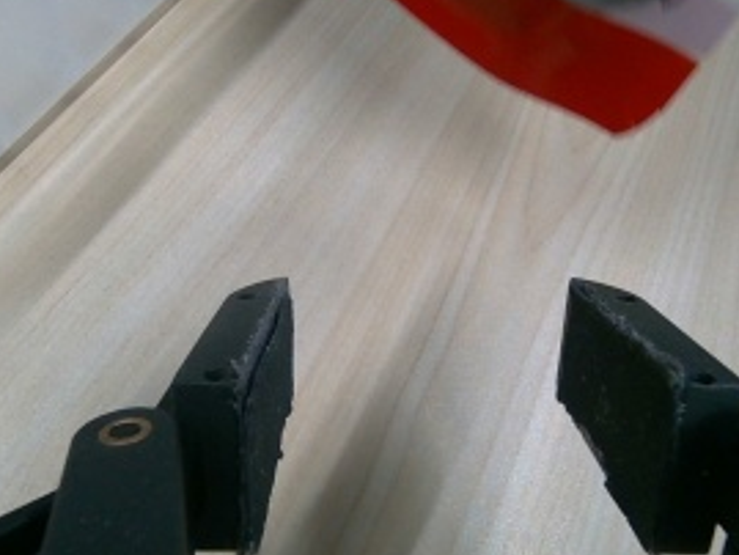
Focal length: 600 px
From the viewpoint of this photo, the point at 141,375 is 13 cm away.
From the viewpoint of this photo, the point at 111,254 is 14 cm away.
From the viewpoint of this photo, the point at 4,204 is 14 cm away.
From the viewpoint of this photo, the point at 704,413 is 7 cm away.
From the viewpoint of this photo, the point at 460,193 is 17 cm away.
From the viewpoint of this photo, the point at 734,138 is 19 cm away.
